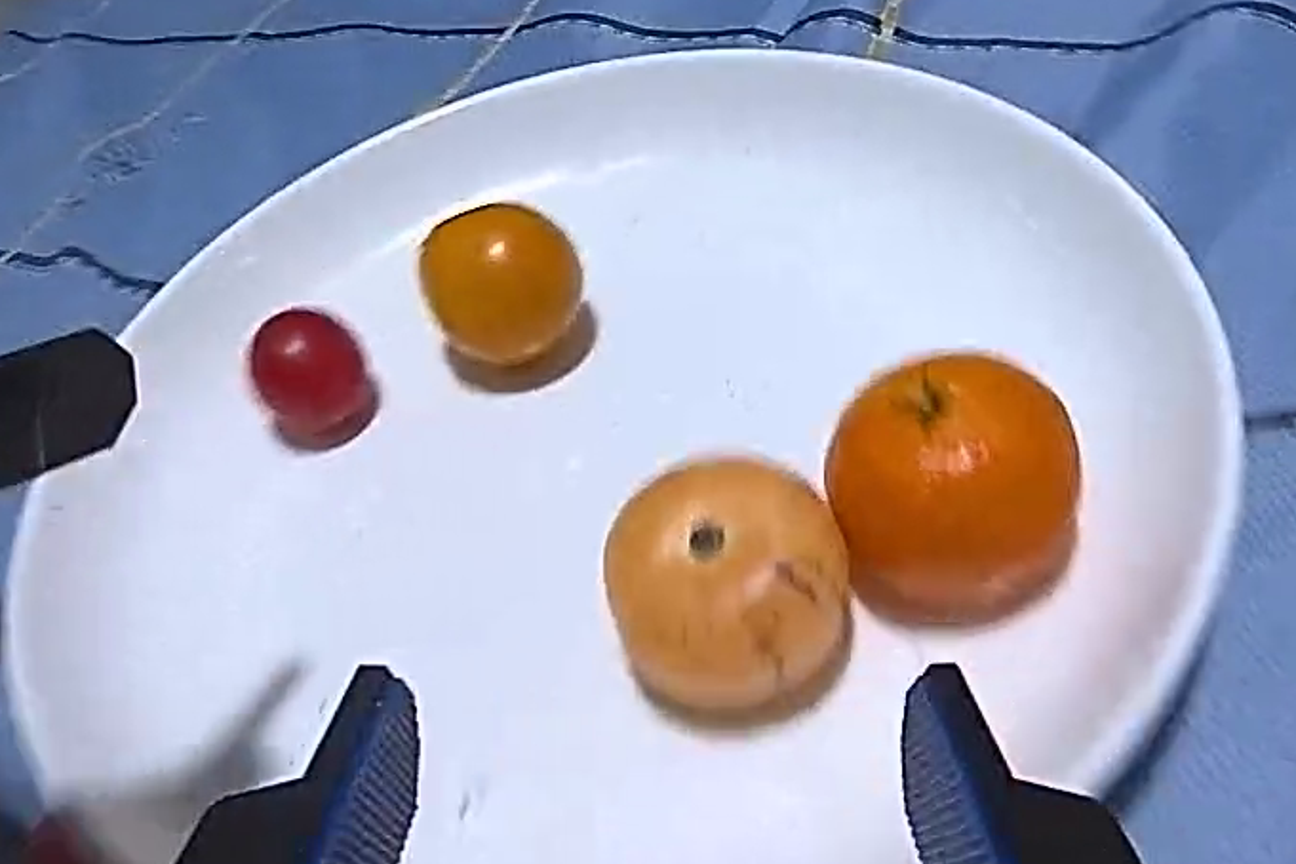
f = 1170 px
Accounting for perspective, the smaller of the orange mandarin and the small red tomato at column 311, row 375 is the small red tomato.
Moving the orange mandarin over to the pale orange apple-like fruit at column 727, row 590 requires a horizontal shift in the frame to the left.
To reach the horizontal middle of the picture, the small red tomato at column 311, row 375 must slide right.
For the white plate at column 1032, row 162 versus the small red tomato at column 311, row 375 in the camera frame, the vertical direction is up.
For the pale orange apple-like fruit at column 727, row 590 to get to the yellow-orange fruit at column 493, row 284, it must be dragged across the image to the left.
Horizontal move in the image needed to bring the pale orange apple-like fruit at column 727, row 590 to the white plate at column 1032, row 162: right.
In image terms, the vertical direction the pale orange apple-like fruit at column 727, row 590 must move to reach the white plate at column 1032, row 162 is up.
